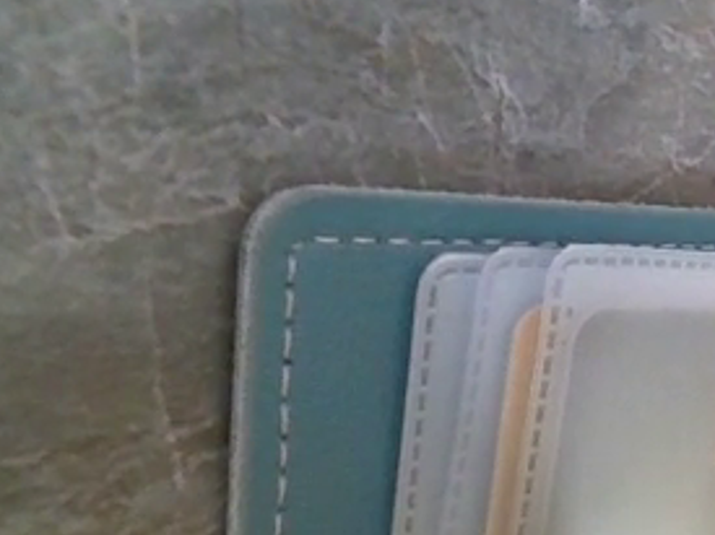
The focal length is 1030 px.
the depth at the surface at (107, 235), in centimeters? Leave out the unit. 7
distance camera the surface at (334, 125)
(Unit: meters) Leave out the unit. 0.08
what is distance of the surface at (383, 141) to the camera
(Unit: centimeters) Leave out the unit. 8
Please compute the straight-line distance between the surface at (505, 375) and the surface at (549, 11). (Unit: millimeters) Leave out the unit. 32
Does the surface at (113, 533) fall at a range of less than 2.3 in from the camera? Nope
